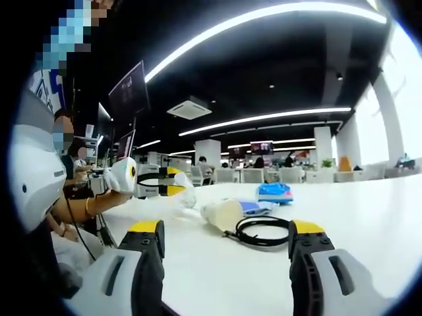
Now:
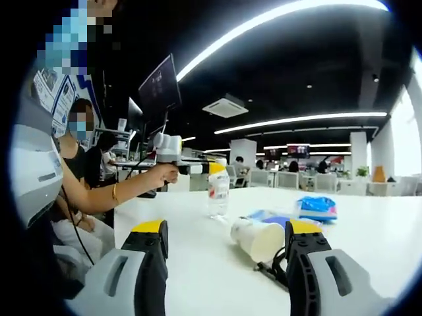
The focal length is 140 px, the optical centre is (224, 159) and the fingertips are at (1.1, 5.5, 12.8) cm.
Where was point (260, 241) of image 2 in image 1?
[223, 212]
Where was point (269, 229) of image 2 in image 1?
[227, 202]
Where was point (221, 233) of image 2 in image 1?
[195, 220]
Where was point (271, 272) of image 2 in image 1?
[235, 236]
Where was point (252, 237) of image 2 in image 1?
[216, 210]
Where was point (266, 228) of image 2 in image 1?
[225, 202]
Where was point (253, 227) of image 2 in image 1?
[216, 204]
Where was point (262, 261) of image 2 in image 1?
[228, 230]
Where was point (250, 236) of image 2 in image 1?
[213, 209]
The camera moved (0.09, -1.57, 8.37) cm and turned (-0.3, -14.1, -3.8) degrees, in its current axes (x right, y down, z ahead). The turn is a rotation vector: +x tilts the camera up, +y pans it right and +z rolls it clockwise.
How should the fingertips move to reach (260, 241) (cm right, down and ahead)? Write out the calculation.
Match in image 1: (223, 212)
Lens distortion: too large to triangulate
Estimated depth: about 18.3 cm
Right of the camera: about 5.5 cm
Down from the camera: about 12.4 cm
Offset = (right, down, depth) - fingertips = (5.5, 12.4, 18.3) - (1.1, 5.5, 12.8) = (4.4, 6.9, 5.5) cm
Would closing now pinch that exact spot? no
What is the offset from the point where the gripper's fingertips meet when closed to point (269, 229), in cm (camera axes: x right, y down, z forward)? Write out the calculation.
Match in image 1: (227, 202)
Lens distortion: too large to triangulate
Estimated depth: about 19.0 cm
Right of the camera: about 6.9 cm
Down from the camera: about 10.8 cm
Offset = (right, down, depth) - fingertips = (6.9, 10.8, 19.0) - (1.1, 5.5, 12.8) = (5.8, 5.3, 6.2) cm
Would closing now pinch that exact spot? no
